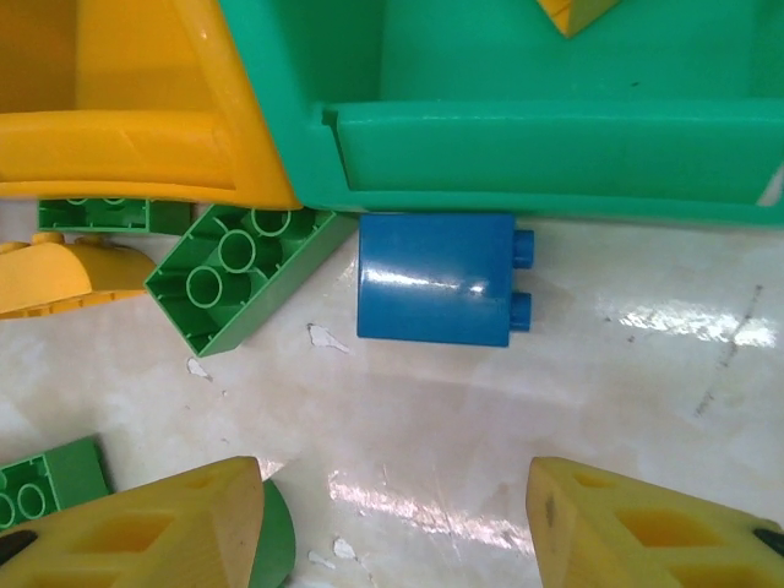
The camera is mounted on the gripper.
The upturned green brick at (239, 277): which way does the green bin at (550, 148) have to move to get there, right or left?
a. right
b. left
b

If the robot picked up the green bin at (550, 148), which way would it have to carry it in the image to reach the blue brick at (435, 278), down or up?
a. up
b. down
b

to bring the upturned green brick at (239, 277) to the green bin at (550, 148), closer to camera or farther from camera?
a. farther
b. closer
b

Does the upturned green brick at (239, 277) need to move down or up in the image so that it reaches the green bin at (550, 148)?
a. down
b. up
b

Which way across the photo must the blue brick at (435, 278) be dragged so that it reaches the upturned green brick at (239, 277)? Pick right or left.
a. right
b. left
b

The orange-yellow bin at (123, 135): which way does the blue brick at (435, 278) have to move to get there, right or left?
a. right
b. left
b

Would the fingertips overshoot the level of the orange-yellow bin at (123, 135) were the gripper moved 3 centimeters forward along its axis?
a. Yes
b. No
b

